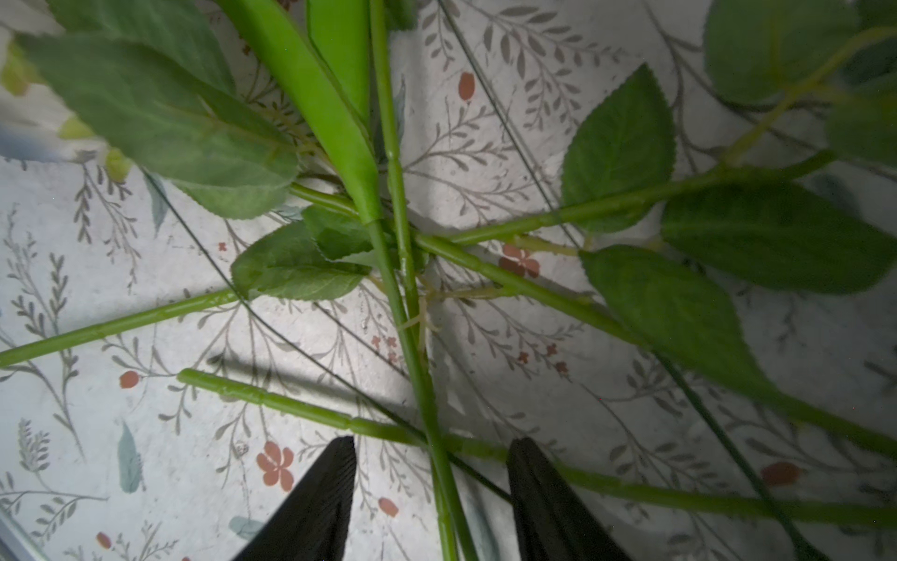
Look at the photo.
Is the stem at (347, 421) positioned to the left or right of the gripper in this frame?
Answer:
left
